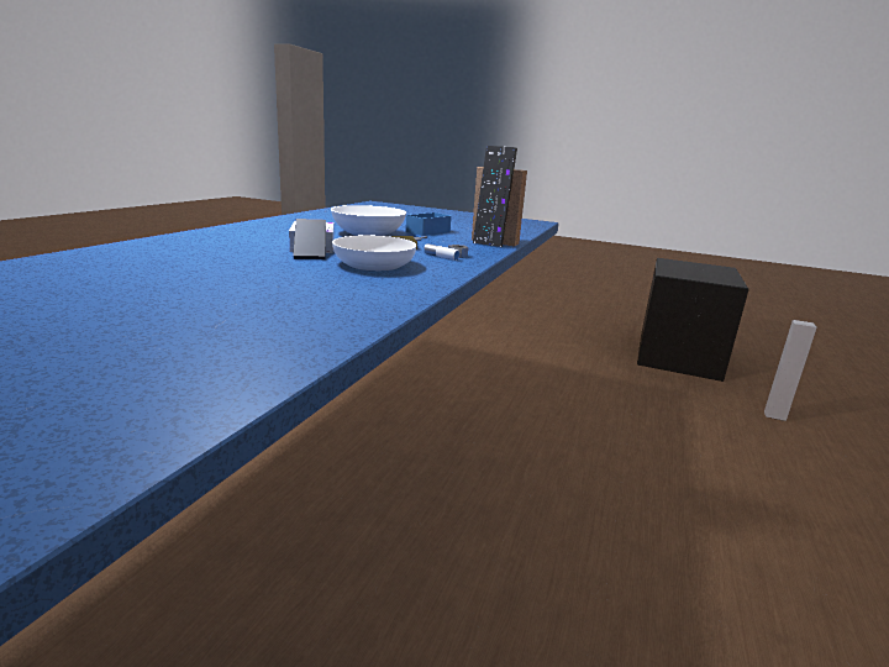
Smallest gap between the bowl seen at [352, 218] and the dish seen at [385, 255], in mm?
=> 124
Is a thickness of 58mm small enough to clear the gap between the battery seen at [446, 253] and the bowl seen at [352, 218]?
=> Yes
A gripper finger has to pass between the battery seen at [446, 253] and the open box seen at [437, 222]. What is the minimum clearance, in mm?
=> 174
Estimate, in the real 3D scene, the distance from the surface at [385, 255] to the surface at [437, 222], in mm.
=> 384
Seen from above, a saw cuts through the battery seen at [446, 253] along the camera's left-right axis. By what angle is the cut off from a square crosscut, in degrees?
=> 56
